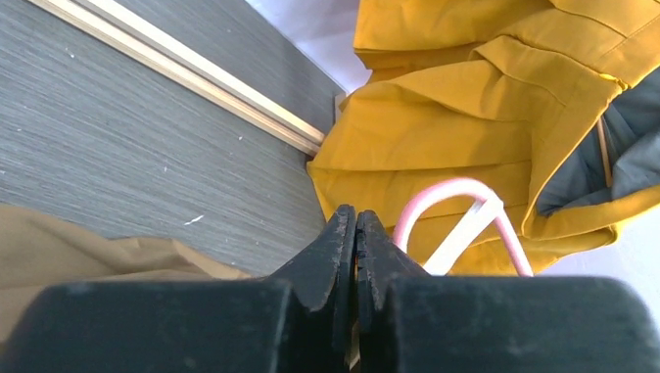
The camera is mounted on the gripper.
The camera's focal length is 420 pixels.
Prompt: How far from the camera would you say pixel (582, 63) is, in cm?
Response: 35 centimeters.

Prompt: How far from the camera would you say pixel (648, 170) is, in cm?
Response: 36 centimeters.

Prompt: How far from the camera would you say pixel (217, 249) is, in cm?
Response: 43 centimeters.

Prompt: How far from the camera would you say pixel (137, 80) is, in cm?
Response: 41 centimeters.

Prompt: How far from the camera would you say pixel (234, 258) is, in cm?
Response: 45 centimeters.

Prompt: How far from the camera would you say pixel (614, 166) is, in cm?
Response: 37 centimeters.

